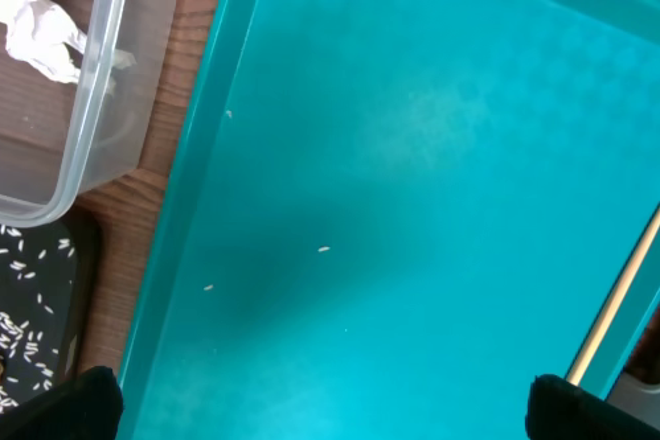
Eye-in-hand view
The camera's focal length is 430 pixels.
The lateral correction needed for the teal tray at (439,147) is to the right.
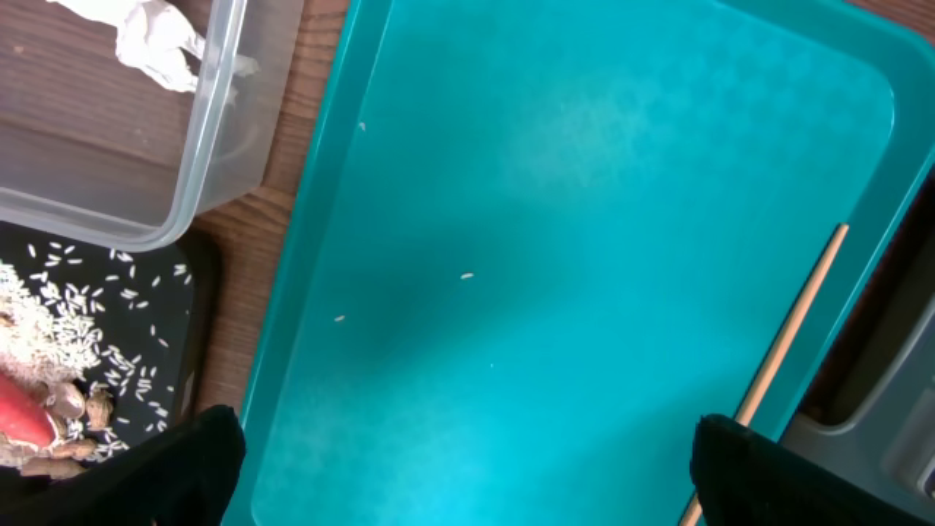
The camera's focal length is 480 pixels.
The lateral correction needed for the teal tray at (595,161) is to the right.
